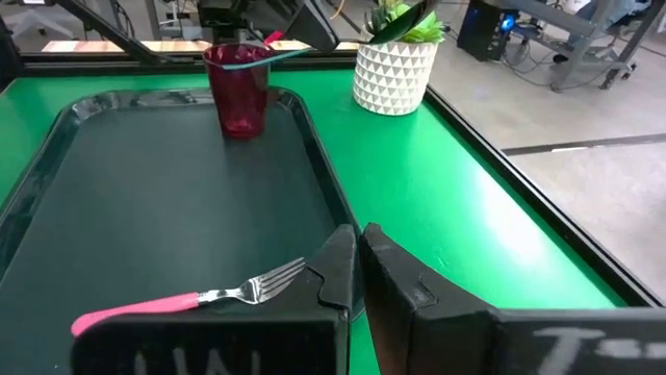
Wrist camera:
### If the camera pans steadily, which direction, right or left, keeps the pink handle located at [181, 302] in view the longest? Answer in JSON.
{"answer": "left"}

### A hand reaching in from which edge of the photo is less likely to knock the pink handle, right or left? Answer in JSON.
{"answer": "right"}

